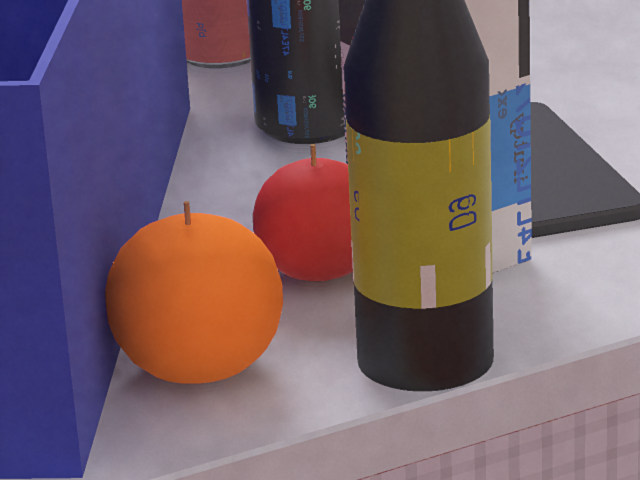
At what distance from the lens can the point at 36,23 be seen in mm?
1216

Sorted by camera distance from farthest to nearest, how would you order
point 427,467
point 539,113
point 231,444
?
point 427,467, point 539,113, point 231,444

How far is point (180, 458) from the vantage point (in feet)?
2.910

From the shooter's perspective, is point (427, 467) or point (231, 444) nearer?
point (231, 444)

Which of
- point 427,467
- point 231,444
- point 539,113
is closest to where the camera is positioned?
point 231,444

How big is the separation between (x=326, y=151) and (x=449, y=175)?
289mm

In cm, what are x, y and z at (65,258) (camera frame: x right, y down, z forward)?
(-10.0, 0.7, 85.0)

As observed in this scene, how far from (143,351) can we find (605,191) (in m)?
0.285

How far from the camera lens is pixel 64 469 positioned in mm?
876

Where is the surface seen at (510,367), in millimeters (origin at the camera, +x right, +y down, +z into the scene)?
(83, 55, 943)

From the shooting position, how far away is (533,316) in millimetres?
985

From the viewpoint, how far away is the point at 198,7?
1.276 m

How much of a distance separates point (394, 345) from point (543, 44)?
1.405 ft

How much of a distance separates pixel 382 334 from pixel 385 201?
0.207 ft

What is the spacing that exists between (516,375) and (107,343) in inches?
7.00

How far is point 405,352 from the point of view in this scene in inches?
36.26

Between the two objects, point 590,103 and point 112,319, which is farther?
point 590,103

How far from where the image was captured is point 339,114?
1.173 m

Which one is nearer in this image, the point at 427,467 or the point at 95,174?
the point at 95,174

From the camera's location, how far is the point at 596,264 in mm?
1031

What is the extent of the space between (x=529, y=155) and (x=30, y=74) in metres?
0.343

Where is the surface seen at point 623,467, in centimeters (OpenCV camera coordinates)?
(29.5, 22.1, 211.0)

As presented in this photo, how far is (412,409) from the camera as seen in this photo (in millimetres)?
918
